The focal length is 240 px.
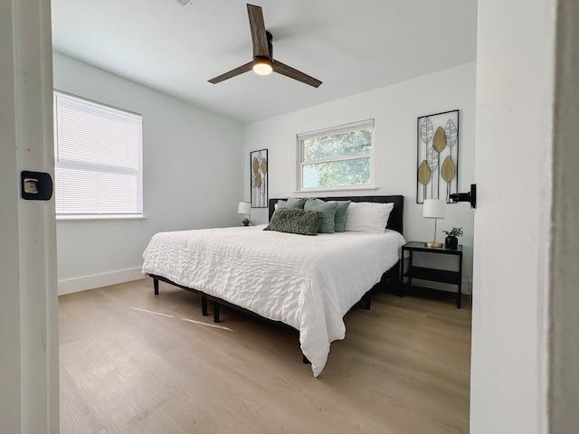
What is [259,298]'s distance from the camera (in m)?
1.60

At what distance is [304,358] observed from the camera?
59.9 inches

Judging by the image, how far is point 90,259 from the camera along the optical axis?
2.83m

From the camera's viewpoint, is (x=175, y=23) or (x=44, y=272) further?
(x=175, y=23)

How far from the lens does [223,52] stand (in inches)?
98.0

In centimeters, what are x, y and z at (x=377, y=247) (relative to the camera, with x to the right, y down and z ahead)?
(83, 28, 225)

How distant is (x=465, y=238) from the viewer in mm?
2738

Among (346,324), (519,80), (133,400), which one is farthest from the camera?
(346,324)

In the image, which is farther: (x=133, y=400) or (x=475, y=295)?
(x=133, y=400)

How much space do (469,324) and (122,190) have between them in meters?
4.03

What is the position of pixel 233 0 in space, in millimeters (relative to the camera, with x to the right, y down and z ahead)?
(-430, -1675, 1855)

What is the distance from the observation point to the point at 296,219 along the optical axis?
2.63 meters

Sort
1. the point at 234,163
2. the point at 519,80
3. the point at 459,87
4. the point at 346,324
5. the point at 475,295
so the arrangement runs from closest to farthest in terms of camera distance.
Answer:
1. the point at 519,80
2. the point at 475,295
3. the point at 346,324
4. the point at 459,87
5. the point at 234,163

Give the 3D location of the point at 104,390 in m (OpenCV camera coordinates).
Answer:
(-0.98, 0.91, 1.27)

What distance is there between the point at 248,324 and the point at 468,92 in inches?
131

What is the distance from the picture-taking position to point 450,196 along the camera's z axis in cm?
75

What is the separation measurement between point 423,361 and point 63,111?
4057 millimetres

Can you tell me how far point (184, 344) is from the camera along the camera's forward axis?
5.55ft

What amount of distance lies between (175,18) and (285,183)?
255 cm

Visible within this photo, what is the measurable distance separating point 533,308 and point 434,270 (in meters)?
2.89

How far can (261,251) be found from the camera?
1676 mm

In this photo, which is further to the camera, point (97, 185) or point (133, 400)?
point (97, 185)

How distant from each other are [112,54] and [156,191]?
5.29 feet
